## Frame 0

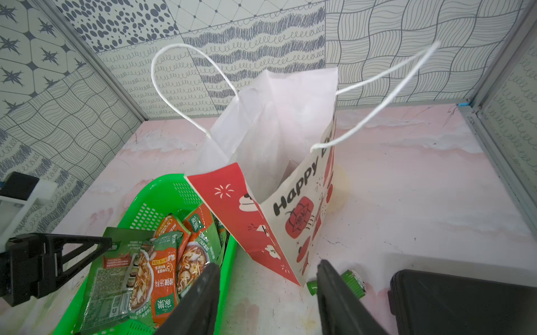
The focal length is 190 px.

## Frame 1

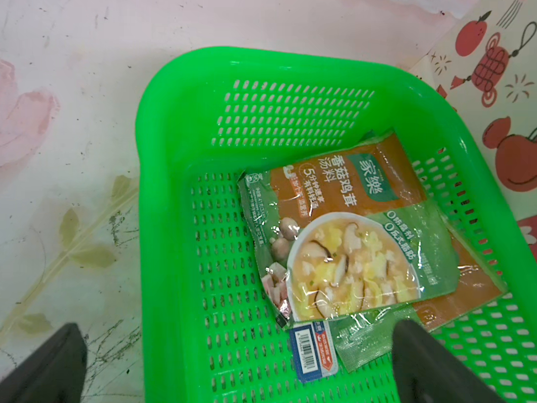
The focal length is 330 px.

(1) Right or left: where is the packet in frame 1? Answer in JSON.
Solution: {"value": "right"}
